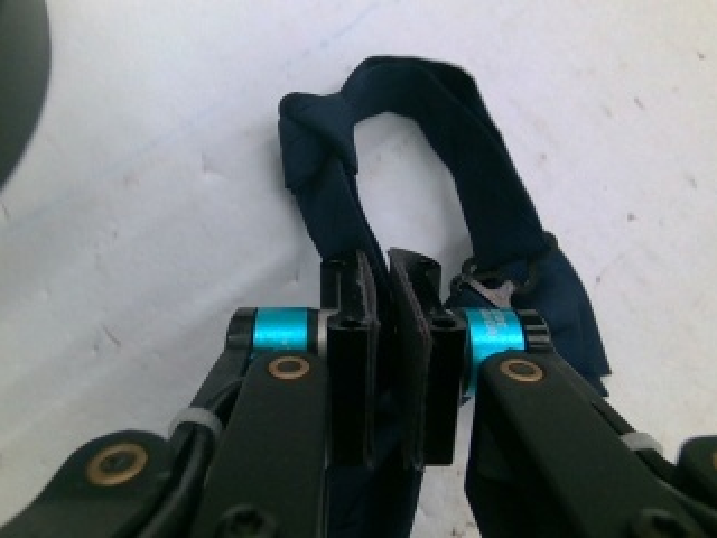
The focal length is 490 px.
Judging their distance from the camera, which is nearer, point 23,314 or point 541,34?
point 23,314

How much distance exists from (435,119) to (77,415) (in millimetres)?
119

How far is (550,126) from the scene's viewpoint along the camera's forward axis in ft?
0.534

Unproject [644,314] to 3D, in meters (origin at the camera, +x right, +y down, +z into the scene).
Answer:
(0.088, 0.014, 0.155)

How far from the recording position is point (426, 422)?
0.081 m

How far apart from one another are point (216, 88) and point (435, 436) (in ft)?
0.349

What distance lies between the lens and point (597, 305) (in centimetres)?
15.0

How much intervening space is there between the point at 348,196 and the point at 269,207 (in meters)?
0.031

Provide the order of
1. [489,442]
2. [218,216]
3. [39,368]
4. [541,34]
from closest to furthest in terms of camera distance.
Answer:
[489,442] → [39,368] → [218,216] → [541,34]

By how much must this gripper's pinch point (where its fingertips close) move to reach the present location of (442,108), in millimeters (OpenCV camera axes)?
(19, -49, 13)

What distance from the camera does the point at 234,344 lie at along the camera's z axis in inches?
3.20

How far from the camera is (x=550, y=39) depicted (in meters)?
0.173

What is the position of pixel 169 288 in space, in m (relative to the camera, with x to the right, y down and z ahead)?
(-0.046, 0.005, 0.116)

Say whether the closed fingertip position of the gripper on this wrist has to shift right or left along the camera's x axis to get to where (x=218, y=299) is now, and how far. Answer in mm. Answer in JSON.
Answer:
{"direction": "left", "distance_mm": 37}

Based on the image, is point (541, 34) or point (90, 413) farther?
point (541, 34)

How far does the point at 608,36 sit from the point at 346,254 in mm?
146

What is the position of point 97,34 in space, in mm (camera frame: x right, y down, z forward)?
(-70, -63, 126)

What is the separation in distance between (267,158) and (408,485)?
3.48 inches

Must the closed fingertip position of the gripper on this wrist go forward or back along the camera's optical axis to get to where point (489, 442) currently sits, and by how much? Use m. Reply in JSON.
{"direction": "back", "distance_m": 0.044}

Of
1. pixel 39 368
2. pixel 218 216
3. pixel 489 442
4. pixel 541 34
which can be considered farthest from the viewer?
pixel 541 34

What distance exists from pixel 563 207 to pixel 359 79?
0.245 feet

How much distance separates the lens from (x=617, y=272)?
6.14 inches

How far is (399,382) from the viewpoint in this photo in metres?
0.086

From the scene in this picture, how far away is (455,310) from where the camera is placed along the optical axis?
0.087 metres

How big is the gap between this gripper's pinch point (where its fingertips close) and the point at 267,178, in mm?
45

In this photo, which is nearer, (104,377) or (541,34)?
(104,377)

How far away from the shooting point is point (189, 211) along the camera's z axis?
122 mm
